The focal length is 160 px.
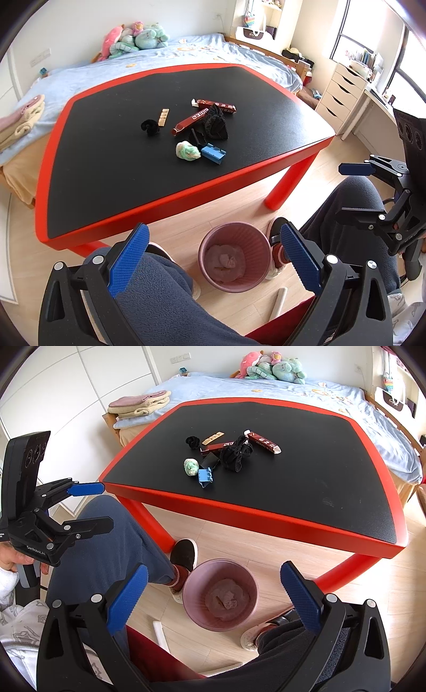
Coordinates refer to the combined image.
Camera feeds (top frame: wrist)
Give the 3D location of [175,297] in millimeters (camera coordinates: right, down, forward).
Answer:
(-40, 119, 131)

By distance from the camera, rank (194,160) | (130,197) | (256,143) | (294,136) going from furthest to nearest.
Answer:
(294,136)
(256,143)
(194,160)
(130,197)

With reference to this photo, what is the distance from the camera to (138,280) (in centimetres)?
12.5

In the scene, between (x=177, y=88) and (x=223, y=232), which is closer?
(x=177, y=88)

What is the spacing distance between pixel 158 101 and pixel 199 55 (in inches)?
31.64

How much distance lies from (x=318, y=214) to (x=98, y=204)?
423mm

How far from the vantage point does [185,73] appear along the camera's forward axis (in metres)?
0.45

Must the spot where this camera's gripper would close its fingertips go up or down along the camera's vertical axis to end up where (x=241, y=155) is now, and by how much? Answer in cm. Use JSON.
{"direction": "up", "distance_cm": 7.5}

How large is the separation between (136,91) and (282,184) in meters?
0.60

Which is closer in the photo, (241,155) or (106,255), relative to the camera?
(106,255)

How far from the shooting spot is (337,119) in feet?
3.83

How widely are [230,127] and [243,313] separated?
63.5cm

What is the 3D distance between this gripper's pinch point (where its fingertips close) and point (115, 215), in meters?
0.14

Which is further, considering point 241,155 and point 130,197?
point 241,155

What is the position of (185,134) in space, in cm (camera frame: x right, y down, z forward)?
(-5.1, -7.9, 27.2)

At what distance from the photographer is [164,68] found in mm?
471

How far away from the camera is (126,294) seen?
0.341 ft

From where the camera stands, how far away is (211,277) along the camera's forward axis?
52.3 centimetres

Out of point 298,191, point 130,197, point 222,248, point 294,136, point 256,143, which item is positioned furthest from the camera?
point 298,191

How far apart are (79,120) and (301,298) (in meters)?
0.98

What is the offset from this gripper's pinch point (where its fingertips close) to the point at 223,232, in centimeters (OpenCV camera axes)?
(2.7, 13.3, 37.6)

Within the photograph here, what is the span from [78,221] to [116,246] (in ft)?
0.51

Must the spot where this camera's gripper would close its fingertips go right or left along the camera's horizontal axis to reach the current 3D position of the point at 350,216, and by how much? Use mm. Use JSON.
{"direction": "right", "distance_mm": 125}

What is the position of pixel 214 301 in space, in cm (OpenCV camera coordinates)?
(-0.1, 45.0, 49.0)

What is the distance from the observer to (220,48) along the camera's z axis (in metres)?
1.07

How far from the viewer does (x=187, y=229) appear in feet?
2.12

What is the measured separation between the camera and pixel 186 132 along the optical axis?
0.28 m
